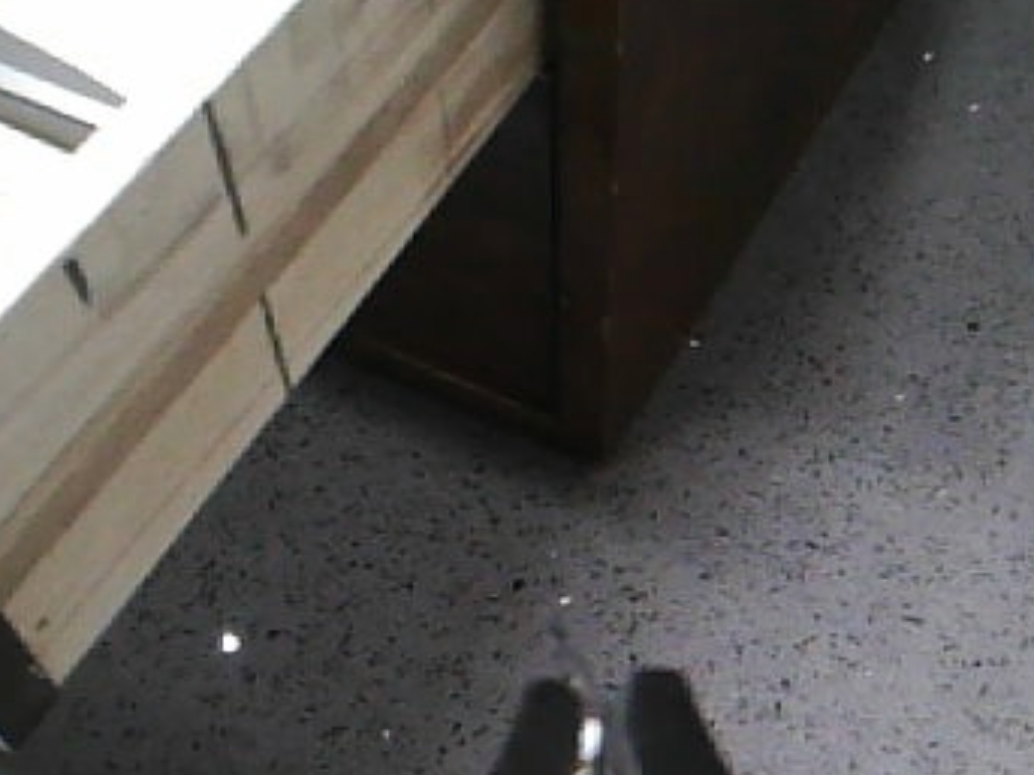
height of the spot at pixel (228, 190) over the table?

15.3 centimetres.

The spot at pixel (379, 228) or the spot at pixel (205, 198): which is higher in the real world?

The spot at pixel (205, 198).

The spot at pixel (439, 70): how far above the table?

13.7 centimetres.

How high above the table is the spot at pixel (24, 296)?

16.5 centimetres.

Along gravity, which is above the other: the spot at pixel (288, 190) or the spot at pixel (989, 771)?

The spot at pixel (288, 190).

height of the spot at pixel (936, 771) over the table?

0.0 centimetres.

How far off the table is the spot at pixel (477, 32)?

13.6 centimetres.

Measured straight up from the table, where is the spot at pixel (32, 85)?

12.3 centimetres.

